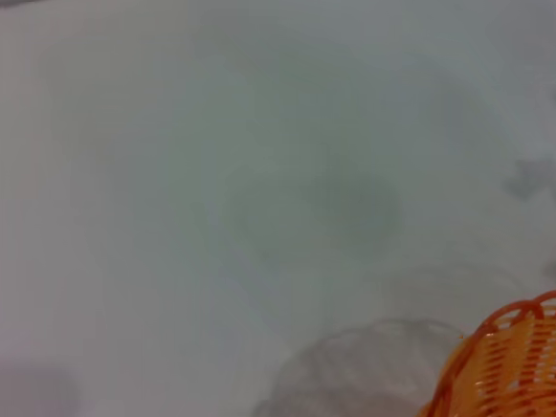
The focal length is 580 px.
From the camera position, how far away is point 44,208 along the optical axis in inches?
11.03

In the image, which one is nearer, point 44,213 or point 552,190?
point 44,213

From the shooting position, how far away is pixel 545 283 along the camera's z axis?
0.374 meters

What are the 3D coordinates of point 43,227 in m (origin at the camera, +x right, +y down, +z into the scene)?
(-0.110, 0.009, 0.275)

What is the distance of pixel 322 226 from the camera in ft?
1.093

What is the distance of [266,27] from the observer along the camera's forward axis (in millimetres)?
410

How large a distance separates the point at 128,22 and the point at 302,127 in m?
0.127

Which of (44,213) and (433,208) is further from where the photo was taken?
(433,208)

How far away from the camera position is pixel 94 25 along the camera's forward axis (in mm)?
354

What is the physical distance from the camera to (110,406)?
24.3 cm

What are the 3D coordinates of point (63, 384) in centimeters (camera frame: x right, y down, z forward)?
(-8.8, 7.3, 24.2)

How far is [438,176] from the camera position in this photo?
0.391m

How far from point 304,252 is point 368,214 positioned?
2.15 inches

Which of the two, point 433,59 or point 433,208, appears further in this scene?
point 433,59

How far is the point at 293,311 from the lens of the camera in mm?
298

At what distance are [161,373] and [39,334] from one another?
0.177 ft

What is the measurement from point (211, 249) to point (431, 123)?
0.203 metres

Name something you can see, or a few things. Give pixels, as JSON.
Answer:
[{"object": "basket", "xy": [514, 373]}]
